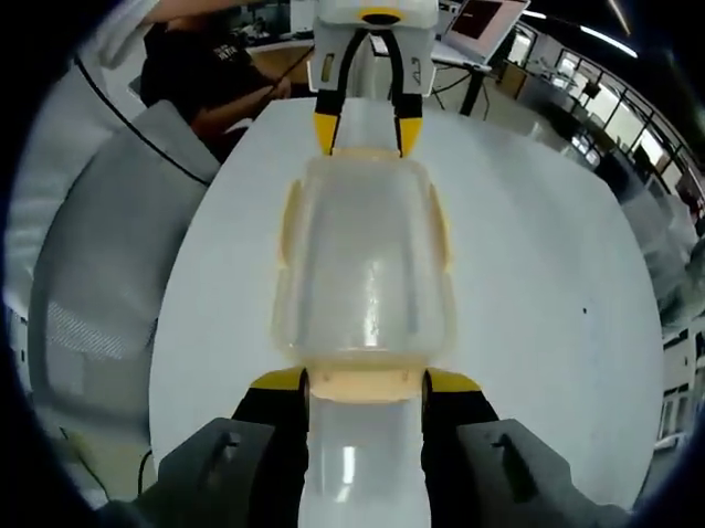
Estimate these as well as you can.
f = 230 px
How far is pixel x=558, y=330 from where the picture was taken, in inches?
Approximately 8.3 in.
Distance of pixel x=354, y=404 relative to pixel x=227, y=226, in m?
About 0.251 m apart.
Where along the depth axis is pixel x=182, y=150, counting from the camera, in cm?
That's 26.5 cm.
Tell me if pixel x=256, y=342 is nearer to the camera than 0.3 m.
yes
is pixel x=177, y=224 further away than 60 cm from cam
no
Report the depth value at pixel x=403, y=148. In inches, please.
About 7.4 in.
